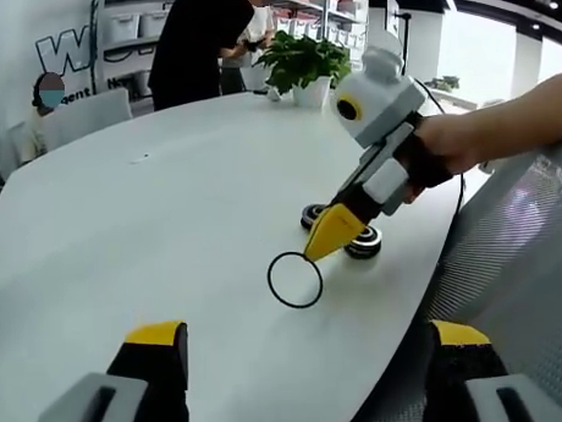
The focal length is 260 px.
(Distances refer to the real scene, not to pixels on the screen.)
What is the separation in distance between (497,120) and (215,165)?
17.28 inches

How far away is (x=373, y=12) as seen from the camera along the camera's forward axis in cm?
431.0

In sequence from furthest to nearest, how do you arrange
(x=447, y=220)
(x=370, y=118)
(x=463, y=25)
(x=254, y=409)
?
(x=463, y=25) → (x=447, y=220) → (x=370, y=118) → (x=254, y=409)

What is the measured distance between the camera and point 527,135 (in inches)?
6.26

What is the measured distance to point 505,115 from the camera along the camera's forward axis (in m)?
0.167

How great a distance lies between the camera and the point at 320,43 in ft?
2.580

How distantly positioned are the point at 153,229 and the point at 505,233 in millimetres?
430

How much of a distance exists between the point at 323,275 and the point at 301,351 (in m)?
0.084

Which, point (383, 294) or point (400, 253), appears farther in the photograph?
point (400, 253)

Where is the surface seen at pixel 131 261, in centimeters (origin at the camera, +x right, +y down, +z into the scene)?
(-17.4, 5.6, 25.6)

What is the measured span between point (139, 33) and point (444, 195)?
242.4 cm

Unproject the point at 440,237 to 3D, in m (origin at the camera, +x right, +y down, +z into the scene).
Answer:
(0.199, 0.035, 0.278)

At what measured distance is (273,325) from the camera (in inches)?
7.69

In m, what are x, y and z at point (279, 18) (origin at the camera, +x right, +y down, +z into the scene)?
(-0.108, -2.339, 2.519)

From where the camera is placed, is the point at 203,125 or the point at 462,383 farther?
the point at 203,125

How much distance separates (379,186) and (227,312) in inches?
6.33

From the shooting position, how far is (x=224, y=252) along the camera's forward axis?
27.1 centimetres

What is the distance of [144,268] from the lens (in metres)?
0.249

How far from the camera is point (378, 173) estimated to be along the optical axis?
0.575ft

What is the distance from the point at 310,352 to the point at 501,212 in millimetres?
279

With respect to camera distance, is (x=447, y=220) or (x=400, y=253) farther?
(x=447, y=220)

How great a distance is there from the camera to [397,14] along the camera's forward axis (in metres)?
1.612

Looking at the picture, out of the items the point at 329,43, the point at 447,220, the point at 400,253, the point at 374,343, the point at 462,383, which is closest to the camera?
the point at 462,383
